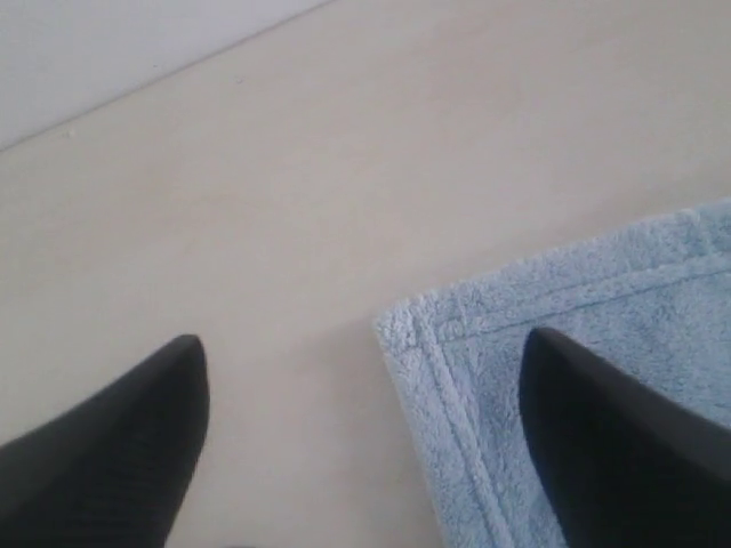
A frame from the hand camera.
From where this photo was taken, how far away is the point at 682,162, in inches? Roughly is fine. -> Close to 9 inches.
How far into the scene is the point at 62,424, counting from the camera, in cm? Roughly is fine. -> It's about 8 centimeters away.
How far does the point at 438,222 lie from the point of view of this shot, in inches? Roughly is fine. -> Approximately 9 inches.
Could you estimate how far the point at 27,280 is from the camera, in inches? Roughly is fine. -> Looks like 12 inches.
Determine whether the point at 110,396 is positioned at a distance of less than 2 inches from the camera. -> no
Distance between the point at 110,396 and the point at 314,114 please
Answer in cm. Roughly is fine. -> I get 22 centimeters.
